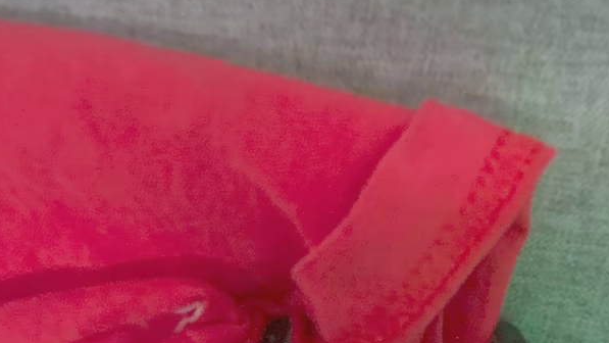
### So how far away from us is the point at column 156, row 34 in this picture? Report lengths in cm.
10 cm.

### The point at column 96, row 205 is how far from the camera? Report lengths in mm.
96 mm.

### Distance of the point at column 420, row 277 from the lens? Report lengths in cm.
8 cm.

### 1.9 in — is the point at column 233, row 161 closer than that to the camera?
No.

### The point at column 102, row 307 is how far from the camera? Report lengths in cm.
9 cm.

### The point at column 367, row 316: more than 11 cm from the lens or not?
No.

